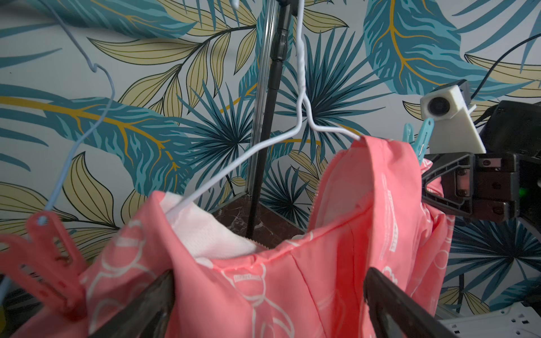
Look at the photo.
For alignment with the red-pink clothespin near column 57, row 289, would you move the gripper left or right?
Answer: left
